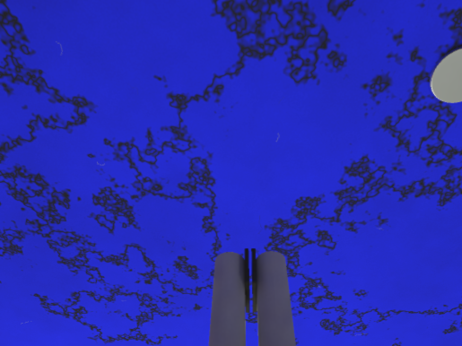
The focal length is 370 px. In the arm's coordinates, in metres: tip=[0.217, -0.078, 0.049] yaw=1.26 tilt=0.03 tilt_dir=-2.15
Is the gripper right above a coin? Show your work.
Coin: at (460, 73)
Where the gripper would land: (251, 157)
Gap right in the picture ≈ 0.090 m
Gap up in the picture ≈ 0.043 m
Picture right, in the arm's axes = (cos(yaw), sin(yaw)) = (cos(1.26), sin(1.26)) = (0.306, 0.952)
Picture up, in the arm's axes = (-sin(yaw), cos(yaw)) = (-0.952, 0.306)
Move = gap right · picture right + gap up · picture up = 0.090 · (0.306, 0.952) + 0.043 · (-0.952, 0.306) = (-0.013, 0.099) m
New position = tip + move = (0.217, -0.078) + (-0.013, 0.099) = (0.204, 0.021) m
Length of the move = √((-0.013)² + 0.099²) = 0.100 m
Lined up (within 0.02 m)? 0.100 ≥ 0.02, so no
